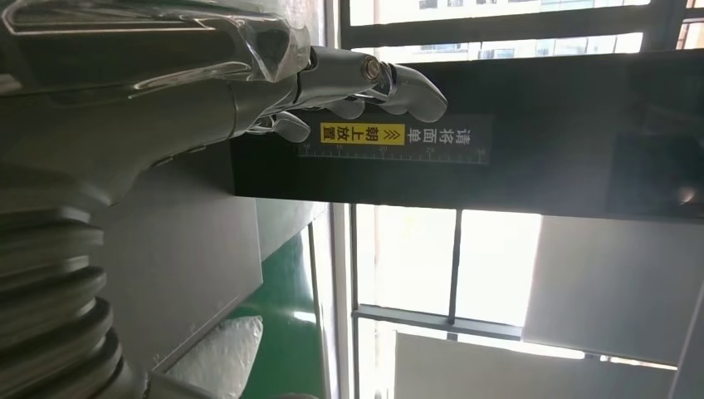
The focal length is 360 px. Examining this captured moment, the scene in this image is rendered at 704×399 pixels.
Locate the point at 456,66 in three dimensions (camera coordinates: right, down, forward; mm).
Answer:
(83, -108, 285)

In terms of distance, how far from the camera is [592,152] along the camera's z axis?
0.277 m

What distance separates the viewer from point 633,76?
0.843 feet

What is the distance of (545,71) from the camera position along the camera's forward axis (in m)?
0.270

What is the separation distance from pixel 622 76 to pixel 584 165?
0.068 metres

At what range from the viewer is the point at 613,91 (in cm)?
26.2

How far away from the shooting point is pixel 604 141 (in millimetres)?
273

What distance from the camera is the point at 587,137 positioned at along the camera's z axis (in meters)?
0.275

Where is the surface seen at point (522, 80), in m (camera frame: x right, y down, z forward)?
(0.132, -0.094, 0.276)

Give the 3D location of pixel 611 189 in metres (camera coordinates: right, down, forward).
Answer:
(0.205, -0.010, 0.281)

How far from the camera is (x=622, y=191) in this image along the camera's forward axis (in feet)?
0.919

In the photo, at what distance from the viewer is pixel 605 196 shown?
284mm

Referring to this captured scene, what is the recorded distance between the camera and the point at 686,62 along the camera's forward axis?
9.74 inches
